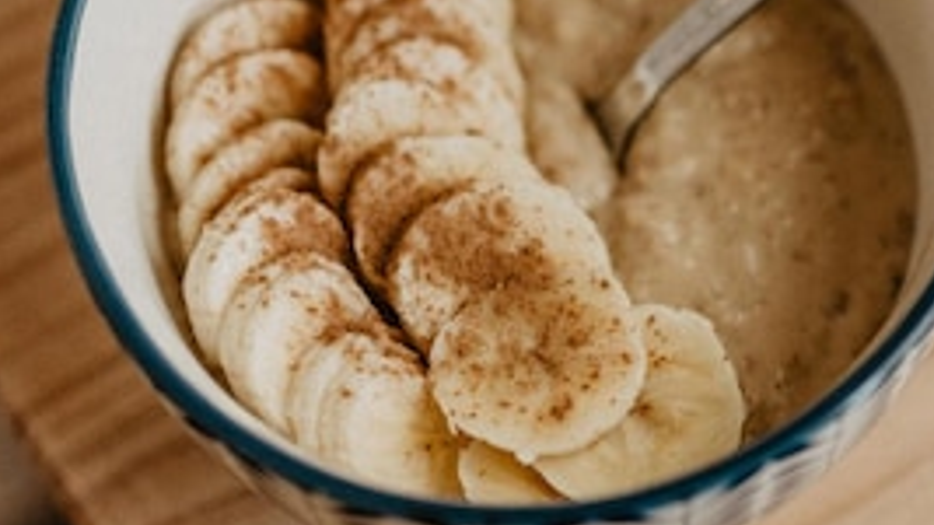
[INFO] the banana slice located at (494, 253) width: 0.030m
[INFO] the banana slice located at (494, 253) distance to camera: 0.459m
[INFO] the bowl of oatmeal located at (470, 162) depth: 0.471m
